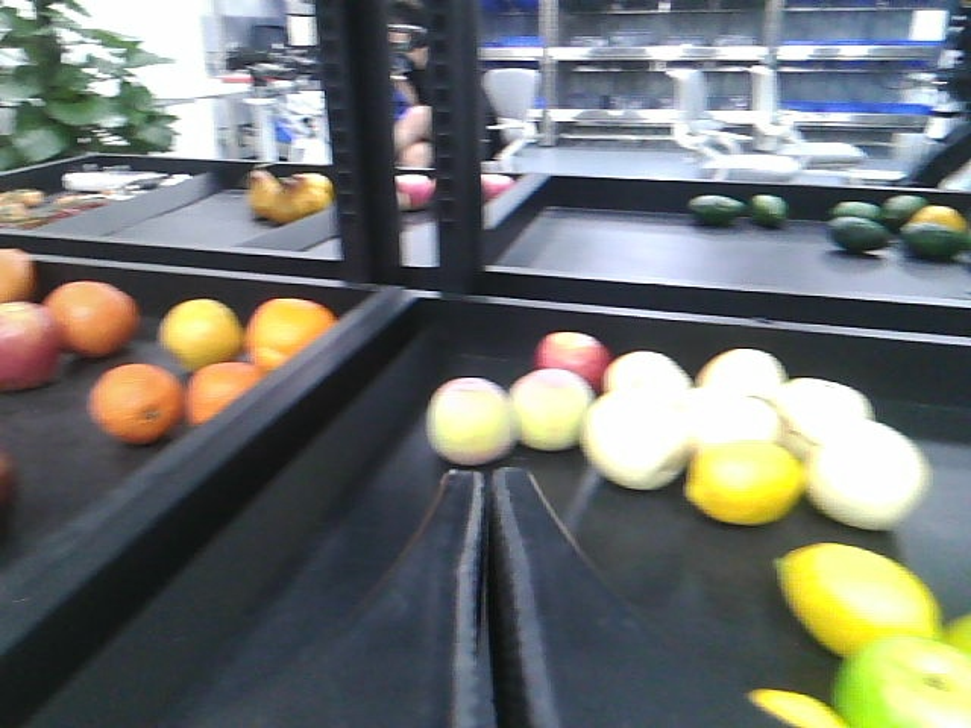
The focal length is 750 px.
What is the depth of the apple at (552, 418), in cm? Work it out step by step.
Real size ≈ 7.7 cm
Edge pixels: (552, 369), (552, 451)
Size in the image = 451 - 369 = 82 px
Distance = focal length × real size / size in the image = 750 × 7.7 / 82 = 70.4 cm
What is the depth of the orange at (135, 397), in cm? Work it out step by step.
Real size ≈ 7.4 cm
Edge pixels: (132, 443), (139, 363)
Size in the image = √((139 - 132)² + (443 - 363)²) = 80 px
Distance = focal length × real size / size in the image = 750 × 7.4 / 80 = 69.4 cm
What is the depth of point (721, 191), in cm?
153.1
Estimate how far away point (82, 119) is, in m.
2.480
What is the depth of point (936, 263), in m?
1.237
